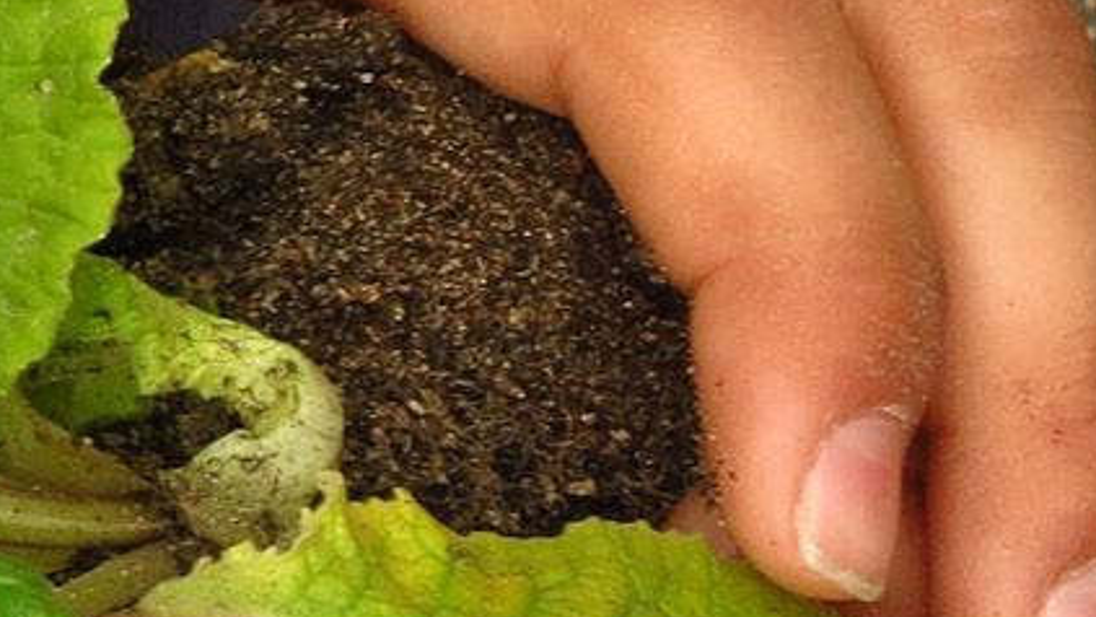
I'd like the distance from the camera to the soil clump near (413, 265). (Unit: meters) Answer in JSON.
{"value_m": 0.450}
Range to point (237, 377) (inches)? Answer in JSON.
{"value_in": 17.4}
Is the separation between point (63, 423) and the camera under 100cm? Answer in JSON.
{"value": true}
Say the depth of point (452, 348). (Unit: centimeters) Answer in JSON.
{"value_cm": 44.8}
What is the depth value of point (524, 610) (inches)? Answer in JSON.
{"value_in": 16.4}
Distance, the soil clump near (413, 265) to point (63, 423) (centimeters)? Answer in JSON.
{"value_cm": 3.8}
